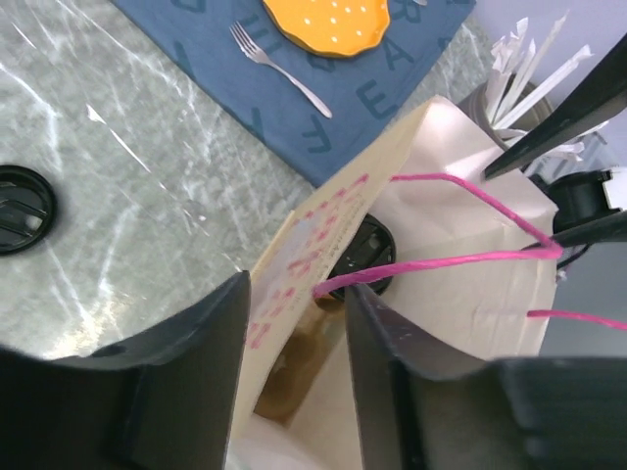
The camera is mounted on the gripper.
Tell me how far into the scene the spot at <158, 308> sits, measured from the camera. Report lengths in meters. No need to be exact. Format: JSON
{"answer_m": 0.40}
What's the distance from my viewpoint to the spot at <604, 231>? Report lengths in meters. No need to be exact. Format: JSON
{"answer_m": 0.16}
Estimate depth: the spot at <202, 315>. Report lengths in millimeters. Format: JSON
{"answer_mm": 99}
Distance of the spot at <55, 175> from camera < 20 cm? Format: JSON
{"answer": false}
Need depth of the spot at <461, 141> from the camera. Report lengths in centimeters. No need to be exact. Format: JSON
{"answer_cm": 24}
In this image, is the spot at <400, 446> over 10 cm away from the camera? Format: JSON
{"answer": false}
